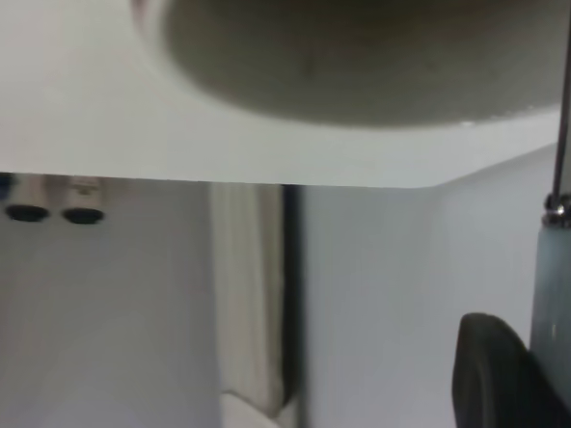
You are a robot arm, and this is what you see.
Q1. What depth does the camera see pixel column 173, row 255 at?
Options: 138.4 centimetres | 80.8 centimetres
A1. 138.4 centimetres

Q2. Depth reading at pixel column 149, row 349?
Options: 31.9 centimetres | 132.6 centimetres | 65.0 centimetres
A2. 132.6 centimetres

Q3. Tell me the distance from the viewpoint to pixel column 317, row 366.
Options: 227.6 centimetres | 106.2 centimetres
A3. 106.2 centimetres

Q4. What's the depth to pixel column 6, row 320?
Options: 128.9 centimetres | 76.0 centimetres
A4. 128.9 centimetres

